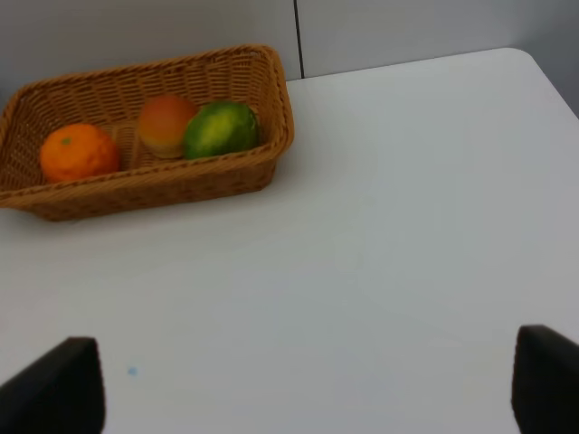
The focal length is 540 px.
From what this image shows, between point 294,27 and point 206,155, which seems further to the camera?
point 294,27

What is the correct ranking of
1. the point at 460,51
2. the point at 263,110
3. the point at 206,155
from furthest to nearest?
1. the point at 460,51
2. the point at 263,110
3. the point at 206,155

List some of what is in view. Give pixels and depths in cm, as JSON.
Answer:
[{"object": "tan basket", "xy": [146, 185], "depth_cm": 47.9}]

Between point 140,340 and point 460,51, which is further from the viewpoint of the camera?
point 460,51

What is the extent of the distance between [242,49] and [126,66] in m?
0.128

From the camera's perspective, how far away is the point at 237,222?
518 millimetres

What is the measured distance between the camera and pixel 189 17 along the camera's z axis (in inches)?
23.50

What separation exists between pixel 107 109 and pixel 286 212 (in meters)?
0.250

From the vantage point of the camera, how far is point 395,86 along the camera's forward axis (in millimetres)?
637

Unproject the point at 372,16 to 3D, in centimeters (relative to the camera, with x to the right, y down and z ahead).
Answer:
(9.4, -22.9, 61.5)

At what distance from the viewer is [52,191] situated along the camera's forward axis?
474 millimetres

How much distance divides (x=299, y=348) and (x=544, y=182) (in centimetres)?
27.6

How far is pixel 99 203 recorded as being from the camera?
0.514m

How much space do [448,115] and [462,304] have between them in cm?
24.3

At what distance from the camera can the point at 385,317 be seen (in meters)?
0.428

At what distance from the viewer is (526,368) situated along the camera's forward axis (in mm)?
113

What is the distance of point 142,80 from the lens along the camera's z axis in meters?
0.604

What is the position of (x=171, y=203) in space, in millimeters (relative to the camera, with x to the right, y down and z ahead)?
(-116, -17, 539)
